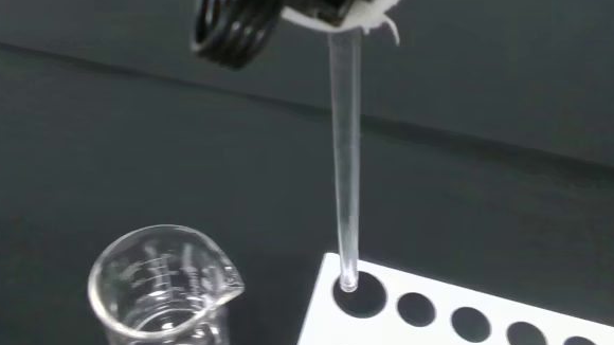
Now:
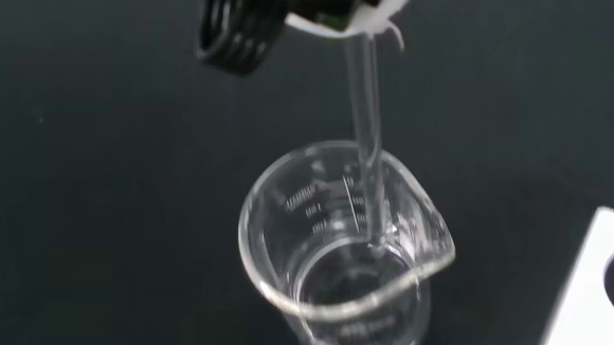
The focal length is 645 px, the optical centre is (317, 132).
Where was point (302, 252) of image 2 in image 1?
[133, 315]
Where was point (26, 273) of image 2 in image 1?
out of view
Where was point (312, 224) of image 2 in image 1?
[139, 295]
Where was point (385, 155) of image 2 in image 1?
[195, 231]
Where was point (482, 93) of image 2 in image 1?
[257, 201]
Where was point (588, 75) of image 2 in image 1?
[326, 186]
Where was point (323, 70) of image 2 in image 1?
[136, 191]
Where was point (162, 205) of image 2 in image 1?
out of view
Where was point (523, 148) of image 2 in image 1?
[287, 237]
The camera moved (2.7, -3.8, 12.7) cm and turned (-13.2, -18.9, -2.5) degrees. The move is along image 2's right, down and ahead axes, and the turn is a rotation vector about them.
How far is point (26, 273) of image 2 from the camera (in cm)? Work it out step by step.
Same point in image 1: out of view, so can't triangulate
Estimated depth ≈ 34.6 cm
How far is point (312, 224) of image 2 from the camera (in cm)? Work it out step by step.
Same point in image 1: (139, 295)
Lens distortion: small
Without the rotation = (139, 295) rotated by (13.2, 18.9, 2.5) degrees = (356, 136)
Disparity in y = 136 − 224 = -88 px
Pixels from centre = 136 − 132 = 4 px
Depth = (focal length × move down − pixels from centre × move ahead) / disparity = (645 × (-3.8) − 4 × 12.7) / (-88) = (-2451 − 50.8) / (-88) = -2501.8 / (-88) = 28.4 cm
